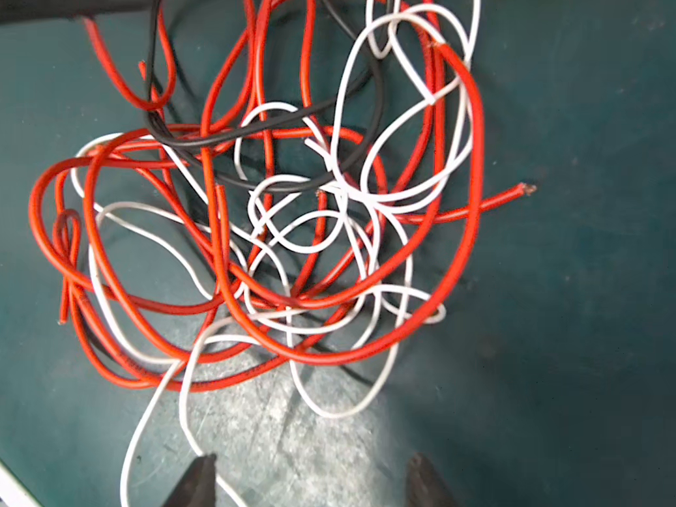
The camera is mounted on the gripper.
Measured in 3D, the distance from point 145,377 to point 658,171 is 19 centimetres.
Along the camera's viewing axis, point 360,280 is 16 centimetres out.
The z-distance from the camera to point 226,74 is 18 centimetres.
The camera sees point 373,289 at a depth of 15 centimetres.
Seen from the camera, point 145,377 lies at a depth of 17 centimetres.
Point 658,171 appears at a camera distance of 14 centimetres.
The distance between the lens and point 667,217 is 14 centimetres.
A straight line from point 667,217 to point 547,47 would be 6 centimetres long.
